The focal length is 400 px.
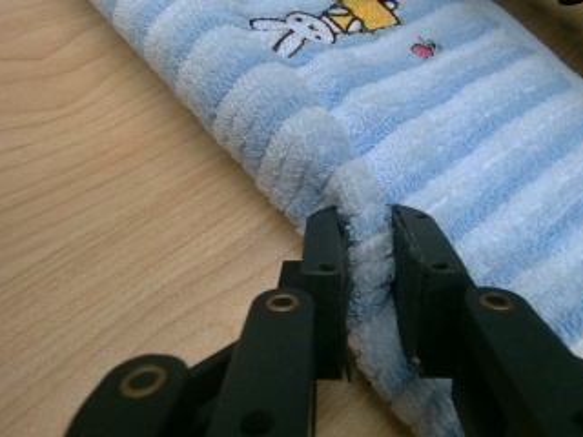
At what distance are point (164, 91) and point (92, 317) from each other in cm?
7.9

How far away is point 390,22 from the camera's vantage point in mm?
136

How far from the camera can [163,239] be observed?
116 mm

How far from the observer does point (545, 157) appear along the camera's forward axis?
0.111 m

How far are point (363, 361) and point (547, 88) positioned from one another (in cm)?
12.2

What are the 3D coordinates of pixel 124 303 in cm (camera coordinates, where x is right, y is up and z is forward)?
(-4.3, -2.2, 10.7)

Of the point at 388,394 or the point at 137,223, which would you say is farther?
the point at 137,223

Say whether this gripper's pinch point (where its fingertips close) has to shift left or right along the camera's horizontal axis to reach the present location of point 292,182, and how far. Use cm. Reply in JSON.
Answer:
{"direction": "left", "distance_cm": 1.9}

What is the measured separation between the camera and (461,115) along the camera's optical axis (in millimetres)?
115

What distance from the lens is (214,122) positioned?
0.103 m

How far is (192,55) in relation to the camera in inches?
4.18

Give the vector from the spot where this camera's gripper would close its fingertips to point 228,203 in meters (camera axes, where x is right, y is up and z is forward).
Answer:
(-0.039, 0.012, 0.010)

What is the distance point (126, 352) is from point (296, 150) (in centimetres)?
6.5

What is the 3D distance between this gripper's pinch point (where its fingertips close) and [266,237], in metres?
0.027

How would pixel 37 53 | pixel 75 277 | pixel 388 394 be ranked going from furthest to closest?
pixel 37 53, pixel 75 277, pixel 388 394

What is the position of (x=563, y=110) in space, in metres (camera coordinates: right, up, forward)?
(0.096, 0.038, 0.131)

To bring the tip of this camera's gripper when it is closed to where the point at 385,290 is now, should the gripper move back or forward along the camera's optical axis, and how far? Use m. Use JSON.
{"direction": "back", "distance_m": 0.024}

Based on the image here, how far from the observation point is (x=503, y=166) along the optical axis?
107 mm

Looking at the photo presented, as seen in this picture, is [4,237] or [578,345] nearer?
[578,345]

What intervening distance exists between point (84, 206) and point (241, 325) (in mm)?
58

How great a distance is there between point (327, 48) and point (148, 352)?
4.17 inches

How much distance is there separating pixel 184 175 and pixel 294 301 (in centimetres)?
7.2

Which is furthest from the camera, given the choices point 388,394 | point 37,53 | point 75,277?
point 37,53

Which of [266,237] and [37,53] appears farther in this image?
[37,53]

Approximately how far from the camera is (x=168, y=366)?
0.061 meters

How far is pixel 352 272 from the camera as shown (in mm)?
87

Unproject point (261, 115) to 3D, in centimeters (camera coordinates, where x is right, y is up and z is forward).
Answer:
(-0.7, 2.5, 9.5)
